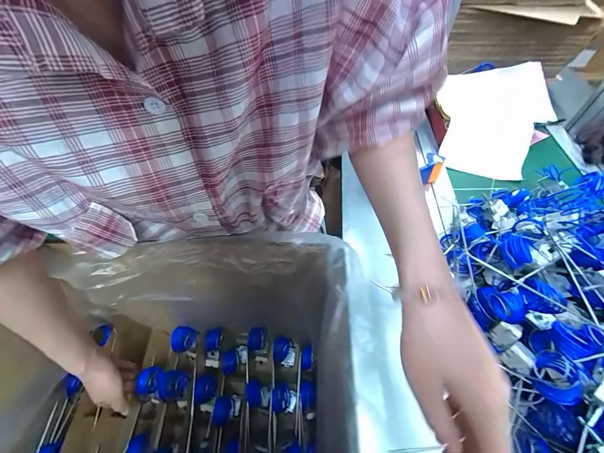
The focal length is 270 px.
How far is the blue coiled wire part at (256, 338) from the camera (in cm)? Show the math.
Edge pixels: (256, 327), (256, 351)
Physical span ≈ 4.8 cm
Apparent span = 351 - 327 = 24 px
Depth = focal length × physical span / apparent span = 270 × 4.8 / 24 = 54.0 cm
